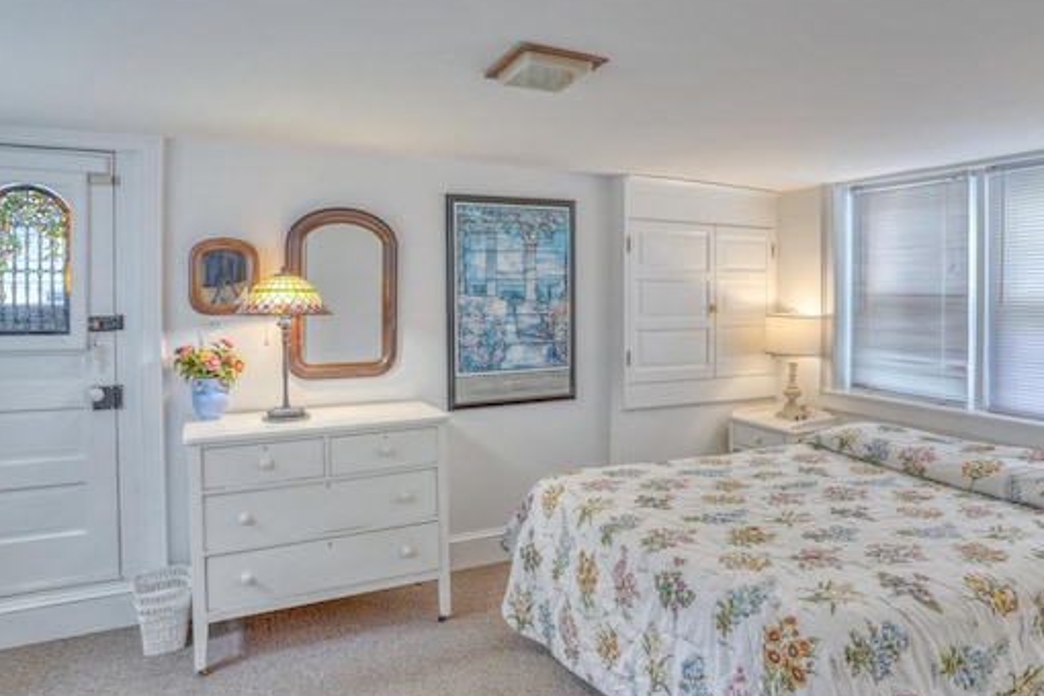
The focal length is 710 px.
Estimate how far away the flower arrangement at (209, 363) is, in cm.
302.1
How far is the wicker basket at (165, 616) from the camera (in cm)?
279.3
